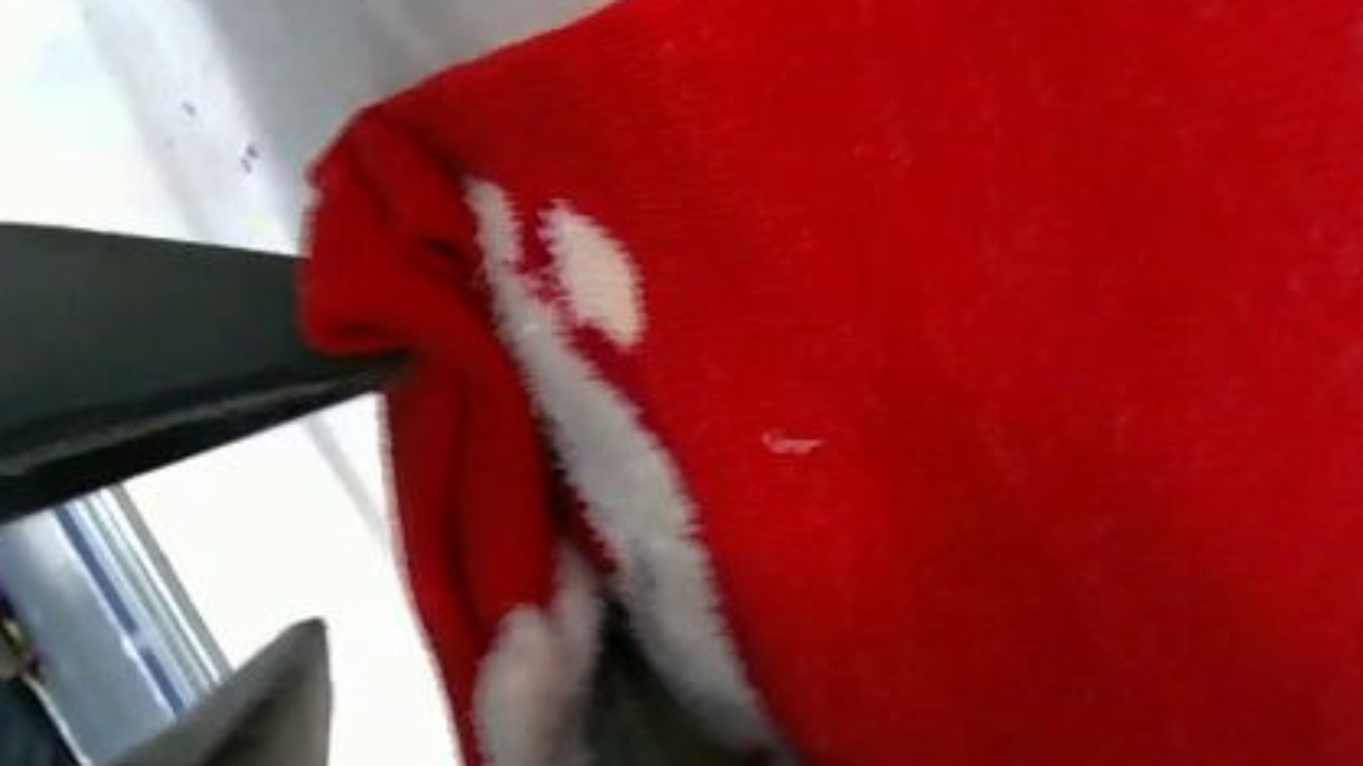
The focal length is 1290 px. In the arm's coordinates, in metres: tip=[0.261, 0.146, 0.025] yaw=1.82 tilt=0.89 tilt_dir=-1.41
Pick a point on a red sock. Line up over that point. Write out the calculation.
Red sock: at (970, 304)
Where the gripper would land: (556, 585)
Gap right in the image ≈ 0.040 m
Gap up in the image ≈ 0.068 m
Image right, in the arm's axes = (cos(yaw), sin(yaw)) = (cos(1.82), sin(1.82)) = (-0.247, 0.969)
Image up, in the arm's axes = (-sin(yaw), cos(yaw)) = (-0.969, -0.247)
Move = gap right * image right + gap up * image up = 0.040 * (-0.247, 0.969) + 0.068 * (-0.969, -0.247) = (-0.076, 0.022) m
Target = tip + move = (0.261, 0.146) + (-0.076, 0.022) = (0.185, 0.168) m
Distance to move = sqrt((-0.076)^2 + 0.022^2) = 0.079 m
Lined up to begin with (within 0.02 m)? 0.079 >= 0.02, so no
